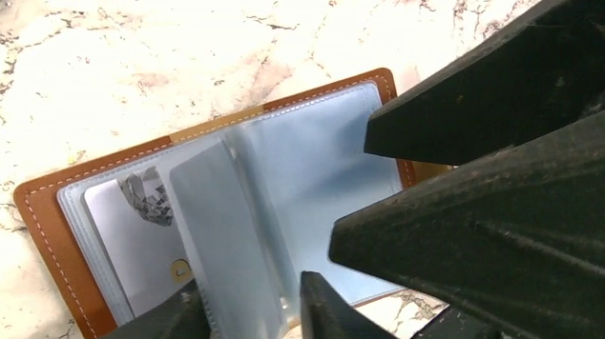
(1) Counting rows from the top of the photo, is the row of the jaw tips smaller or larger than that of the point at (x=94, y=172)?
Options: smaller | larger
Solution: larger
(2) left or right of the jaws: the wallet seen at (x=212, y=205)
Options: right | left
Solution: left
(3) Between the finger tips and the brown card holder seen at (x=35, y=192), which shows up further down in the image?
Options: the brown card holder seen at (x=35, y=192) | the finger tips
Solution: the finger tips
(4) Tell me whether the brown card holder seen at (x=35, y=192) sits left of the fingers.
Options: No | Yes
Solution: Yes
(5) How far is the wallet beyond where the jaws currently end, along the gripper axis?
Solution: 0.013 meters
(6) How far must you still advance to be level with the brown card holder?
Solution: 0.014 meters
